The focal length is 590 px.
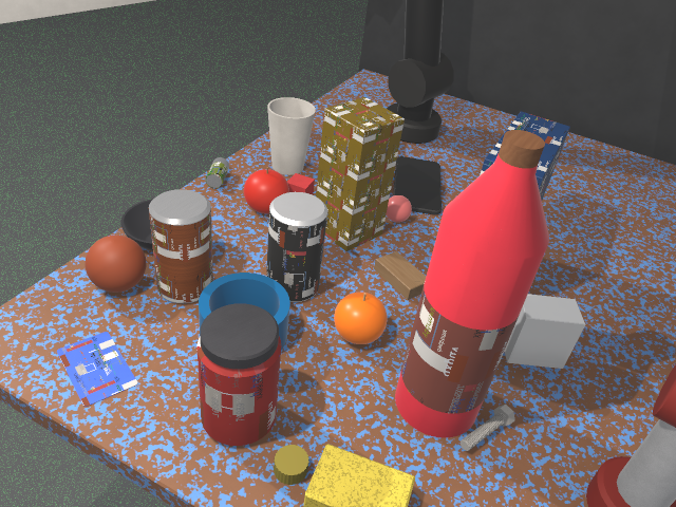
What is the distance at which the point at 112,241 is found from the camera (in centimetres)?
67.4

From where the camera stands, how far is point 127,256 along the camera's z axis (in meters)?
0.671

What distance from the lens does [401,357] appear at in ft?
2.211

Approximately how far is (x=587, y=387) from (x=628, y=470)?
6.25 inches

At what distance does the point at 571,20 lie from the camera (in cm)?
109.5

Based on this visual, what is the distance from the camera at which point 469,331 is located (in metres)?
0.501

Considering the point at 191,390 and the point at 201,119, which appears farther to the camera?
the point at 201,119

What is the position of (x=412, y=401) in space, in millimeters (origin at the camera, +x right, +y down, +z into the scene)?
(74, 146, 586)

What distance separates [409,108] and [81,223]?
1.415 metres

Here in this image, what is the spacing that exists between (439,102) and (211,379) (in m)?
0.909

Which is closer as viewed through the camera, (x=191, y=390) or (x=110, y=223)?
(x=191, y=390)

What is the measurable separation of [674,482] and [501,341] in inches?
6.89

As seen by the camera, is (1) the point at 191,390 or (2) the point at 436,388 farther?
(1) the point at 191,390

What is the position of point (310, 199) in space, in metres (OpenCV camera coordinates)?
(-0.032, -0.063, 0.686)

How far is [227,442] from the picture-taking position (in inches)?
21.81

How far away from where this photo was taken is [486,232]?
45.1 cm

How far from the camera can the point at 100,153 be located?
241.3 centimetres

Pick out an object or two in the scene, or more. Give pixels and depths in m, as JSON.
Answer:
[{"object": "cup", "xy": [289, 133], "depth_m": 0.899}, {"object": "jar", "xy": [239, 373], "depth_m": 0.497}, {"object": "battery", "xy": [217, 172], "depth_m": 0.888}, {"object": "can", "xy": [182, 244], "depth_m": 0.644}]
